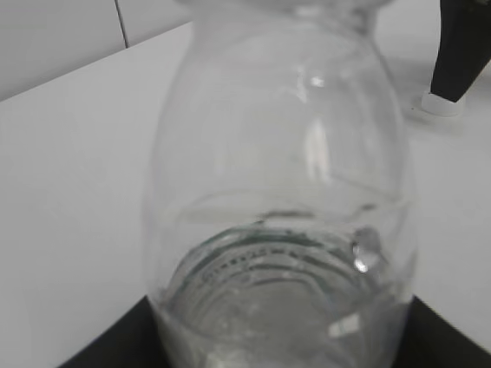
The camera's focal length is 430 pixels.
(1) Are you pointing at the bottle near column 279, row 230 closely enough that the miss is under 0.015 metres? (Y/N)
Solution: N
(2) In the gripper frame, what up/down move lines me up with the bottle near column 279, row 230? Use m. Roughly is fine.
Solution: down: 0.03
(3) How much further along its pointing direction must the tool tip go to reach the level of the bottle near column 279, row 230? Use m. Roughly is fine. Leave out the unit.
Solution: 0.12
